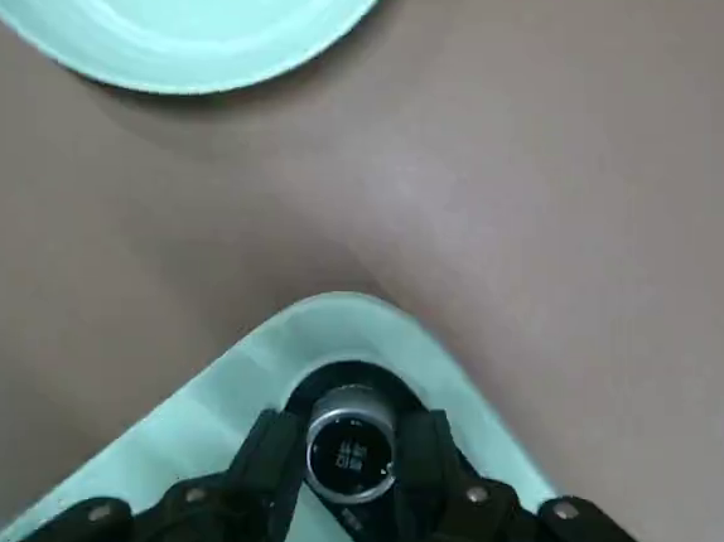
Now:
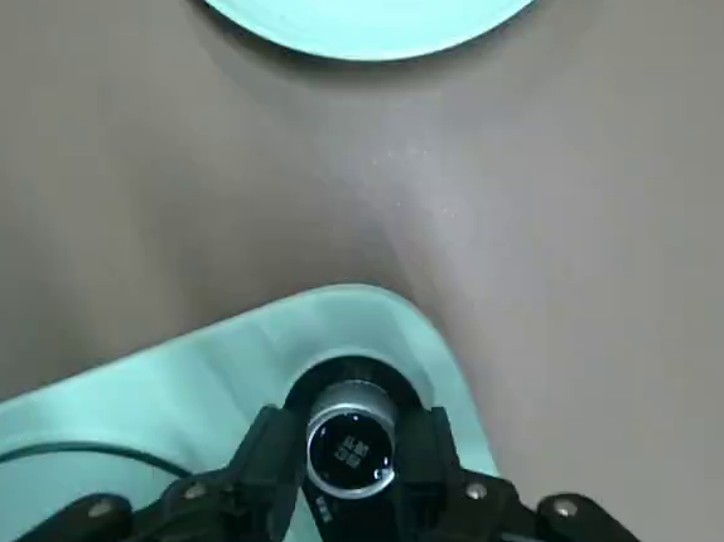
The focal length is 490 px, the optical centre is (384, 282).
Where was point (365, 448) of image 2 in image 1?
[365, 452]
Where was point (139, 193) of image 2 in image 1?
[96, 275]
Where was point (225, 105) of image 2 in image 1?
[148, 167]
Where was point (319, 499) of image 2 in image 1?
[344, 511]
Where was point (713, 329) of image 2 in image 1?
[684, 227]
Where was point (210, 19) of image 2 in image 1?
[108, 91]
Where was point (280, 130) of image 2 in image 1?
[207, 173]
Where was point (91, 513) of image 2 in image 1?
on the gripper
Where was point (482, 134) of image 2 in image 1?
[398, 113]
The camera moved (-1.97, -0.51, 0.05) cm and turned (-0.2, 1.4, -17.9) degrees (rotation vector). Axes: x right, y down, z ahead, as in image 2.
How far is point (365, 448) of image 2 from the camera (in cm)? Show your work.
Same point in image 1: (365, 452)
Lens distortion: small
With the camera's turn undone = (365, 452) rotated by (0.2, -1.4, 17.9) degrees = (302, 435)
Disparity in x = 302 - 365 = -63 px
Pixels from centre = 302 - 384 = -82 px
Depth = (focal length * move right - pixels from centre * move ahead) / disparity = (490 * (-1.97) - (-82) * 0.05) / (-63) = (-965.3 - (-4.1)) / (-63) = -961.2 / (-63) = 15.3 cm
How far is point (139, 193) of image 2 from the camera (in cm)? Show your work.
Same point in image 1: (96, 275)
Lens distortion: small
With the camera's turn undone = (96, 275) rotated by (0.2, -1.4, 17.9) degrees = (96, 182)
Disparity in x = 96 - 139 = -43 px
Pixels from centre = 96 - 384 = -288 px
Depth = (focal length * move right - pixels from centre * move ahead) / disparity = (490 * (-1.97) - (-288) * 0.05) / (-43) = (-965.3 - (-14.4)) / (-43) = -950.9 / (-43) = 22.1 cm
